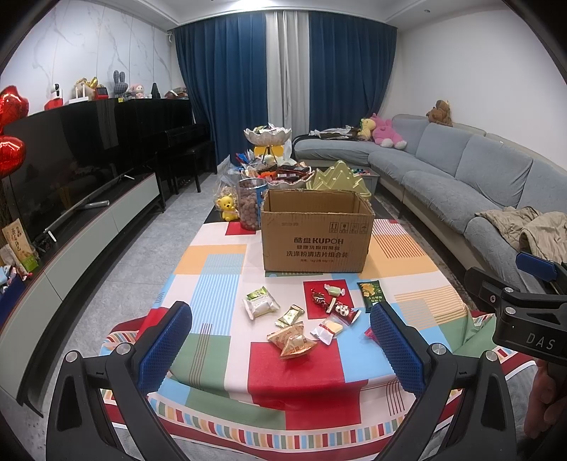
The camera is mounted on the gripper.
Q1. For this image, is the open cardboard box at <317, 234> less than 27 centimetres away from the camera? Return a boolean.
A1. False

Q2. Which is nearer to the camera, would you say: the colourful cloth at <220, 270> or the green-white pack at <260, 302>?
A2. The nearer one is the green-white pack.

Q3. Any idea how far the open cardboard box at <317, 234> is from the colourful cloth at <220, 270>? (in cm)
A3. I get 25.2 centimetres.

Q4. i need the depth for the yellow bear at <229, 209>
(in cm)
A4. I'd say 71.6 centimetres.

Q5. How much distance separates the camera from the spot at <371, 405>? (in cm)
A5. The depth is 26.0 centimetres.

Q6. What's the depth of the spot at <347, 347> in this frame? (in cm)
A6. The spot at <347, 347> sits about 33.4 centimetres away.

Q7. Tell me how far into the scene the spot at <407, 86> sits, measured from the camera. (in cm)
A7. About 203.7 centimetres.

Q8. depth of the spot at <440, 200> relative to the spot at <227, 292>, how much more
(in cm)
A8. Depth difference is 50.9 centimetres.

